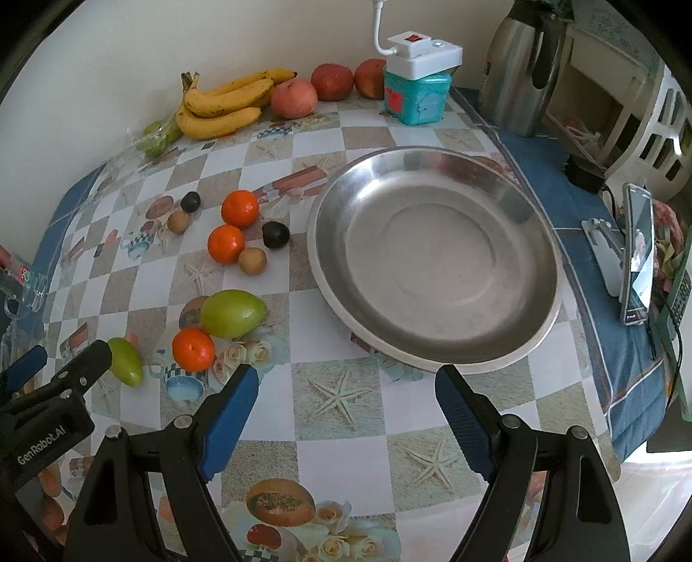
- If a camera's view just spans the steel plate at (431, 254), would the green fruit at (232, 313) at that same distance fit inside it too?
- Yes
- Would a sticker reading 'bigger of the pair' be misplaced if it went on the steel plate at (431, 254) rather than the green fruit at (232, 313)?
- No
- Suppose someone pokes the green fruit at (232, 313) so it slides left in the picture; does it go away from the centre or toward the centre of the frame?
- Away from the centre
